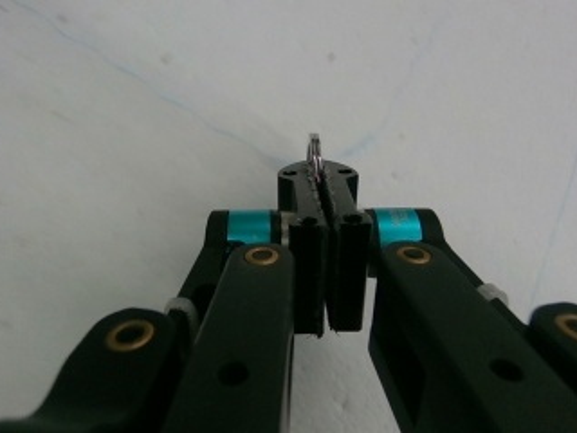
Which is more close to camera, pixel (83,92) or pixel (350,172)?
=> Pixel (350,172).
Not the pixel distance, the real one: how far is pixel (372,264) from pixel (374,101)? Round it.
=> About 0.08 metres.
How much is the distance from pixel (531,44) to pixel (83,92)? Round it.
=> About 0.19 metres.
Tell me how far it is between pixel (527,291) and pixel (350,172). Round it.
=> About 0.08 metres.
